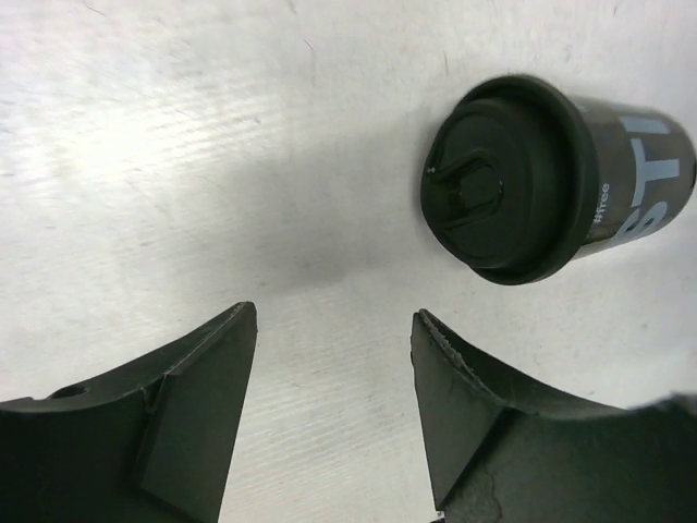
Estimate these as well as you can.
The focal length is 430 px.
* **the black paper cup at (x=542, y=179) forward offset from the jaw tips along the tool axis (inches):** 1.8
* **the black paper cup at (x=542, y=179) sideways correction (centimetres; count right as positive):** +7.8
